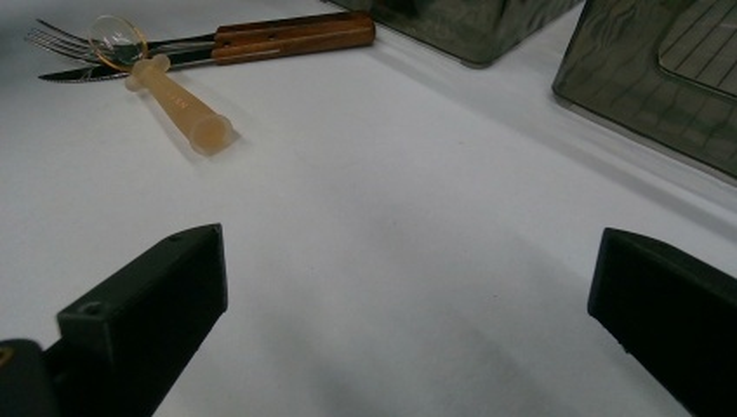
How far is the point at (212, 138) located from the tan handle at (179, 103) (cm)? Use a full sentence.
The tan handle at (179, 103) lies at a distance from the point at (212, 138) of about 2.7 cm.
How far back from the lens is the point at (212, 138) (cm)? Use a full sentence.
The point at (212, 138) lies at roughly 17.6 cm from the camera.
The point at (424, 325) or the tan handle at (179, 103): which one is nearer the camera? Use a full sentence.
Between the point at (424, 325) and the tan handle at (179, 103), the one more in the foreground is the point at (424, 325).
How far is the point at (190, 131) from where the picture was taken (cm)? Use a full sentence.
In this image, the depth of the point at (190, 131) is roughly 17.3 cm.
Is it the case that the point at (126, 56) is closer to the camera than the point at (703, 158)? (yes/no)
no
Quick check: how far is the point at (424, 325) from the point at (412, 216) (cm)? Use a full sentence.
In the real scene, the point at (424, 325) and the point at (412, 216) are separated by 4.5 cm, point to point.
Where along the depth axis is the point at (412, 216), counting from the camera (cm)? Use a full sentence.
The distance between the lens and the point at (412, 216) is 15.3 cm.
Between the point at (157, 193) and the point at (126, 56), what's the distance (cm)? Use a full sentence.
distance from the point at (157, 193) to the point at (126, 56) is roughly 12.3 cm
